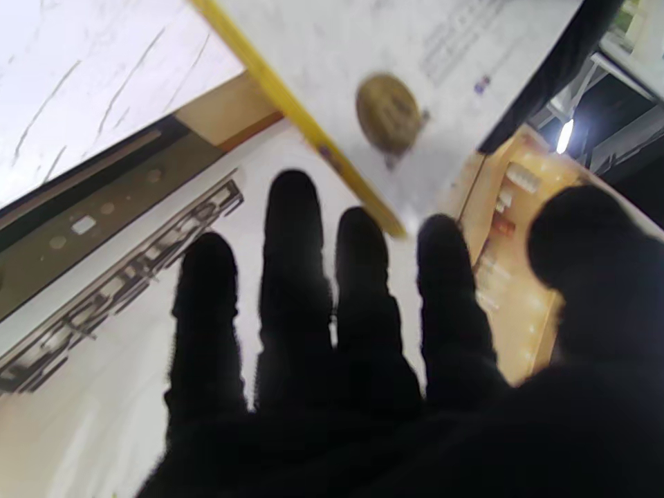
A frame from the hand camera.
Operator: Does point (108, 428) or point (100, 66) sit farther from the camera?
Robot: point (108, 428)
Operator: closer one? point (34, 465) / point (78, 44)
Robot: point (78, 44)
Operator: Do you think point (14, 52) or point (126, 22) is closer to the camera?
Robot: point (14, 52)
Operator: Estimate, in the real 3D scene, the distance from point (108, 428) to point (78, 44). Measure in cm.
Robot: 39.7
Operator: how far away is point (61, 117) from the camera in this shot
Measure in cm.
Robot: 34.6
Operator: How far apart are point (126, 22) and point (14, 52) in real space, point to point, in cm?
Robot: 10.8
